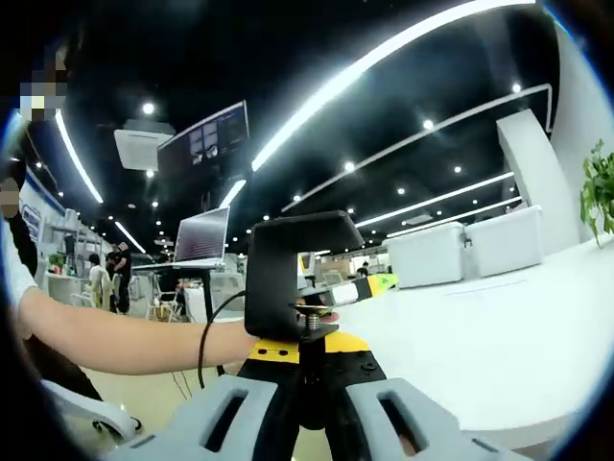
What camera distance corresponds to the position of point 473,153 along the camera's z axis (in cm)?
293.5

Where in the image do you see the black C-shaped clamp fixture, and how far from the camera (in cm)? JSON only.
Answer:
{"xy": [289, 263], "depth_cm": 10.6}

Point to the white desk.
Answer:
(499,356)

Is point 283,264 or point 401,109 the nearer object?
point 283,264

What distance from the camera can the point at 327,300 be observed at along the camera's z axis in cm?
23.9

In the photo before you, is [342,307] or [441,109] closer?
[342,307]

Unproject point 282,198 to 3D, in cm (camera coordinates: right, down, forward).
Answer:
(-78.9, -75.4, 467.2)

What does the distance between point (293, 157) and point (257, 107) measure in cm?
126.1

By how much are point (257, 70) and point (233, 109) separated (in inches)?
64.15

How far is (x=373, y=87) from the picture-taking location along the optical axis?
1.981 m

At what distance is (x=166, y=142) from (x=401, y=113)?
9.249 ft

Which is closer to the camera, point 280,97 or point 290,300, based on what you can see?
point 290,300

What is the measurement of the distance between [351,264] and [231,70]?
4073 millimetres

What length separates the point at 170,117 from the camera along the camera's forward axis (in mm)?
1809

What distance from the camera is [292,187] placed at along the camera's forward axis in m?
4.284

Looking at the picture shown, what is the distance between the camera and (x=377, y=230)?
556.8 cm

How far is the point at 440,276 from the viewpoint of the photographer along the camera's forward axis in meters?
0.810

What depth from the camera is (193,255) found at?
0.745 metres

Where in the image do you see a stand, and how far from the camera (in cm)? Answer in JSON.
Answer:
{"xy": [208, 294], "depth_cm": 78.6}

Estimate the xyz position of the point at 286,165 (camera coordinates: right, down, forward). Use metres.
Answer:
(-0.547, -1.187, 3.557)
